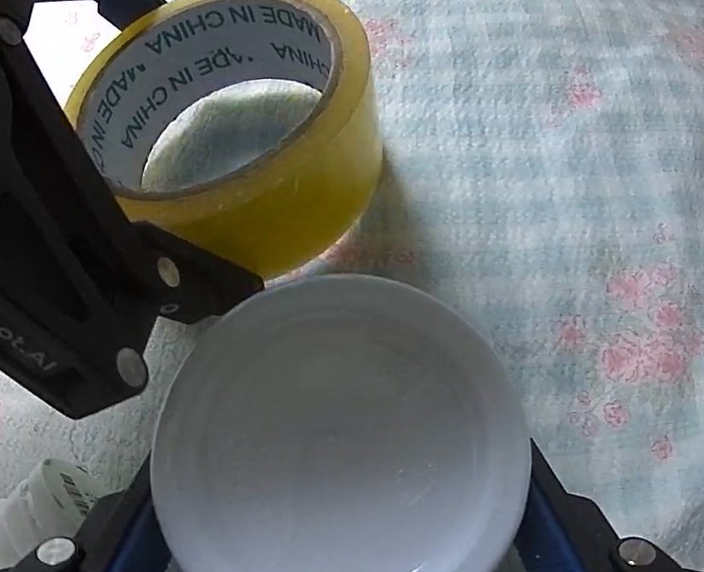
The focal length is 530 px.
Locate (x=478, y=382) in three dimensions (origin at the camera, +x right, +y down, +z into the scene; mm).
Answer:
(22, 16, 88)

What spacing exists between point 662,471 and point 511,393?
0.077 metres

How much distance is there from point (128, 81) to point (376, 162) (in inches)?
3.35

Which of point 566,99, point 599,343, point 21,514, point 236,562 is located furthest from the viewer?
point 566,99

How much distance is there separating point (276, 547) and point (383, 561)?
1.8cm

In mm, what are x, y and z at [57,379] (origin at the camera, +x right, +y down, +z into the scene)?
(-57, 18, 89)

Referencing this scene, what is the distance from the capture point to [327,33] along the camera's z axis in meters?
0.134

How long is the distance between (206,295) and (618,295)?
11.8cm

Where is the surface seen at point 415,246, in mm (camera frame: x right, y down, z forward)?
(19, -12, 161)

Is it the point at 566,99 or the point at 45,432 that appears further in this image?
the point at 566,99

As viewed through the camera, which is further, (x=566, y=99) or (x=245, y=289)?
(x=566, y=99)

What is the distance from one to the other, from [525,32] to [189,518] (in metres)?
0.212

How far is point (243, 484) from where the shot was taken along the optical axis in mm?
86

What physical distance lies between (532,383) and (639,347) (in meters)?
0.035

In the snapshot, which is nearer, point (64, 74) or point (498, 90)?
point (498, 90)

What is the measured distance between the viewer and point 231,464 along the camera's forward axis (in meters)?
0.087

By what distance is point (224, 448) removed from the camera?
0.088 m

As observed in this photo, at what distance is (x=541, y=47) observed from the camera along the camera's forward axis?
191 mm

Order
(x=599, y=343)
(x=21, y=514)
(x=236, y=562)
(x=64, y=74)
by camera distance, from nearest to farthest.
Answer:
(x=236, y=562)
(x=21, y=514)
(x=599, y=343)
(x=64, y=74)

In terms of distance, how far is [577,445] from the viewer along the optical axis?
0.426 ft

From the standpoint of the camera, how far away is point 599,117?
0.173 meters

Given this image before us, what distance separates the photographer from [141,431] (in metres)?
0.147

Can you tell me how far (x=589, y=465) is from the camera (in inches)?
5.00
